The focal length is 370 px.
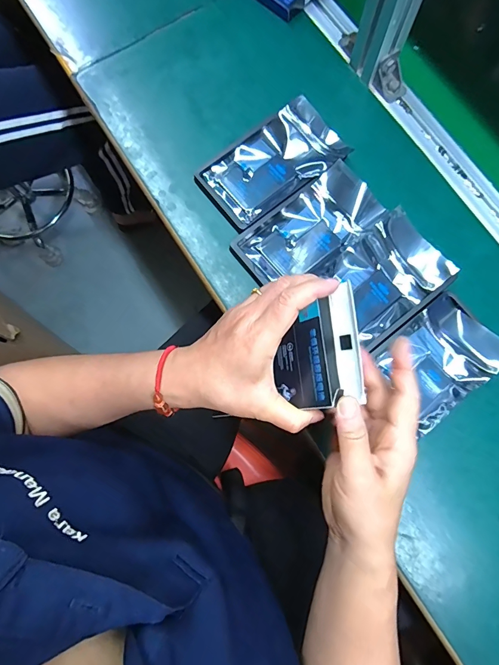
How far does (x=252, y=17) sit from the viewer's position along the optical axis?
46.7 centimetres

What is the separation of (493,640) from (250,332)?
0.374m

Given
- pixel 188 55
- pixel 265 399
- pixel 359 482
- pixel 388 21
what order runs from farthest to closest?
pixel 188 55 > pixel 388 21 > pixel 265 399 > pixel 359 482

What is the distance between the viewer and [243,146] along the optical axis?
1.407 ft

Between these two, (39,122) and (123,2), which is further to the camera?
(39,122)

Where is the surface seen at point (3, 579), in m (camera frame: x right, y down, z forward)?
(-0.108, 0.108, 0.161)

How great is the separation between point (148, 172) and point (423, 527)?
480mm

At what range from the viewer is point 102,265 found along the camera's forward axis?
3.913 feet

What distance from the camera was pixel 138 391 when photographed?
0.314 m

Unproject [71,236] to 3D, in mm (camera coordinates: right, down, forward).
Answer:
(-567, -306, 1173)

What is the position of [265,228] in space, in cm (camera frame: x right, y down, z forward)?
(1.9, -11.7, 41.5)

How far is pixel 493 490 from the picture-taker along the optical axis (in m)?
0.365

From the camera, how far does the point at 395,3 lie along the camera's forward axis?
363 mm

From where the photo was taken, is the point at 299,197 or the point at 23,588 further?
the point at 299,197

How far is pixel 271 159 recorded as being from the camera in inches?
16.86

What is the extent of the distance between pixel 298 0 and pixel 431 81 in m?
0.196

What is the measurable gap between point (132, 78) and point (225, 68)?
0.380 ft

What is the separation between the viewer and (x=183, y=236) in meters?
0.418

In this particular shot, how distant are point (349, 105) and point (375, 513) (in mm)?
463

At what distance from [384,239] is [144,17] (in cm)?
42.3

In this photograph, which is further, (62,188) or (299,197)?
(62,188)

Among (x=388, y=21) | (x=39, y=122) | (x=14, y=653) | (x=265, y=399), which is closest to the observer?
(x=14, y=653)

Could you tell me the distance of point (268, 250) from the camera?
1.345ft
